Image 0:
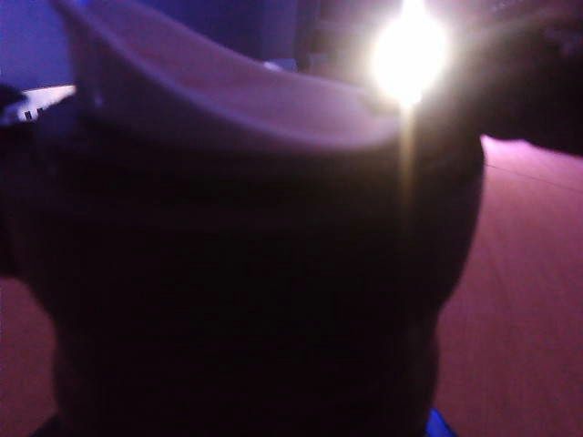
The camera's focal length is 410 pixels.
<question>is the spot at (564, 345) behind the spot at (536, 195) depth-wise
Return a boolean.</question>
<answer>false</answer>
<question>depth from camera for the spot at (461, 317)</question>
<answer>about 37.9 centimetres</answer>
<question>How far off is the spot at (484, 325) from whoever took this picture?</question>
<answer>about 37.0 centimetres</answer>
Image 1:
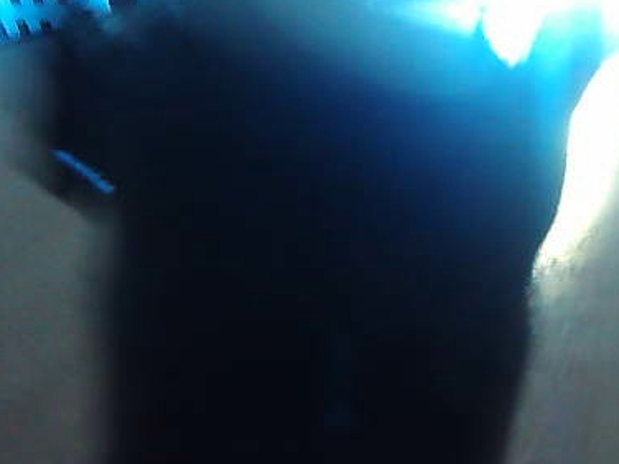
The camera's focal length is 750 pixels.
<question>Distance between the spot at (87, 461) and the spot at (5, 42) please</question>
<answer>about 78.8 centimetres</answer>
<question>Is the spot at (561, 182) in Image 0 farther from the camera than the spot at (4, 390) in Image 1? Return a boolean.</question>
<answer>true</answer>
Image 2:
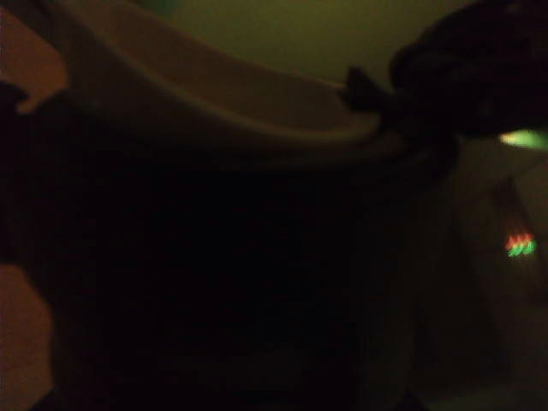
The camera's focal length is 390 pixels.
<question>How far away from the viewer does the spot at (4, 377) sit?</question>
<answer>about 33.4 centimetres</answer>
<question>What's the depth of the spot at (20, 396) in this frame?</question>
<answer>about 34.6 centimetres</answer>
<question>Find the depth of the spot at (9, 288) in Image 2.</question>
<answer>about 37.0 centimetres</answer>
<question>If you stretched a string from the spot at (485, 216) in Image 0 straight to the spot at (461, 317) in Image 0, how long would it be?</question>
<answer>about 29.1 centimetres</answer>
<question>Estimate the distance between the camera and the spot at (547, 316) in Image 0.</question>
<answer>about 39.3 centimetres</answer>
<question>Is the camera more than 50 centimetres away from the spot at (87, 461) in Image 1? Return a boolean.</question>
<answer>false</answer>
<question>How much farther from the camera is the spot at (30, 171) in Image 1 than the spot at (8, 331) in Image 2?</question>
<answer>24.8 centimetres</answer>
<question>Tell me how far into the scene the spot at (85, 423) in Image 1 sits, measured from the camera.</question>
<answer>about 34.3 centimetres</answer>
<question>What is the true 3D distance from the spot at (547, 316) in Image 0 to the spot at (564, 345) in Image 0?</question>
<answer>about 4.3 centimetres</answer>
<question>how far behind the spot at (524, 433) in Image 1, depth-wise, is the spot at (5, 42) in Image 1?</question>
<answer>about 62.1 centimetres</answer>
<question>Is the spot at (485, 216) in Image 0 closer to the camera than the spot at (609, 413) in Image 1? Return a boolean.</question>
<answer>false</answer>
